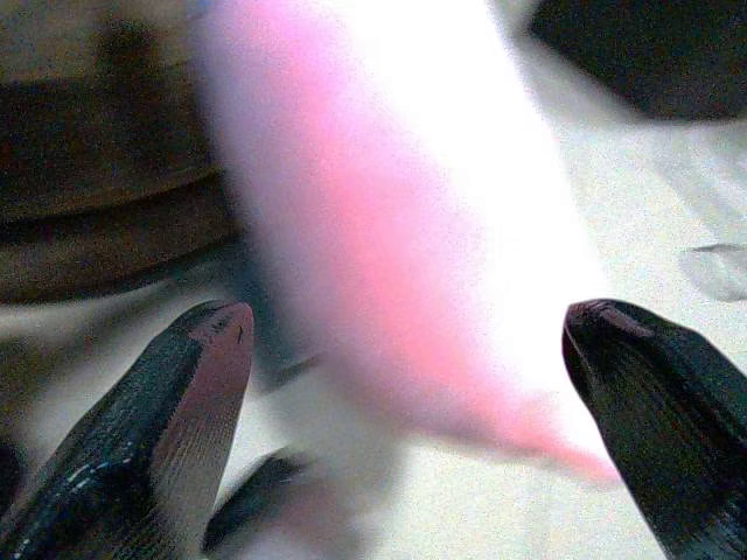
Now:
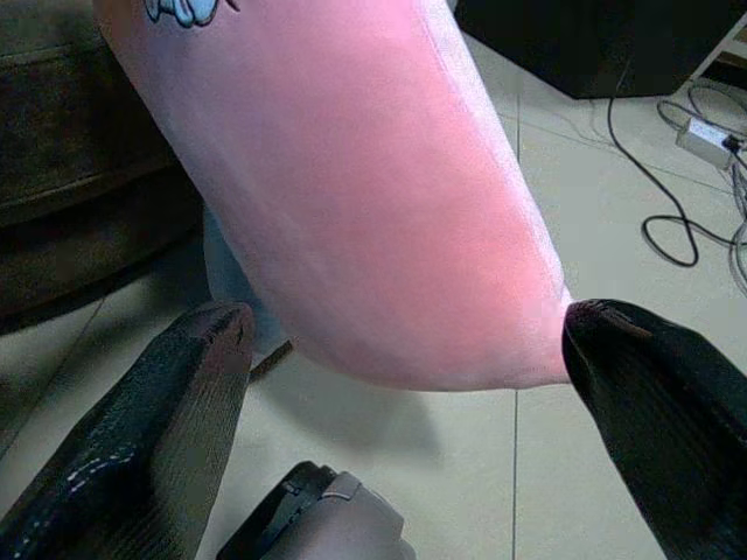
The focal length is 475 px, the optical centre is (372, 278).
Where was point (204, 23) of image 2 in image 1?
moved
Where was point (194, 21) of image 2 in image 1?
moved
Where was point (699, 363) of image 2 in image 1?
on the gripper
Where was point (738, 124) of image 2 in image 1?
out of view
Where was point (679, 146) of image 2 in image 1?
out of view
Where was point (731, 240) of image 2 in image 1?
out of view
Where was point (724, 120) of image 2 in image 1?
out of view
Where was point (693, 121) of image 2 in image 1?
out of view
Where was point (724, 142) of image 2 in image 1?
out of view
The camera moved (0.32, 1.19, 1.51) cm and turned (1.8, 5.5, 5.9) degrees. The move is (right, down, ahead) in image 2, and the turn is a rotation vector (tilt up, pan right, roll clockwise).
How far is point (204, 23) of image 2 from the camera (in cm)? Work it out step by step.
Match in image 1: it moved, so can't triangulate
Depth ≈ 21.5 cm
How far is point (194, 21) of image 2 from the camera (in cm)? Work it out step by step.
Match in image 1: it moved, so can't triangulate
Depth ≈ 21.7 cm
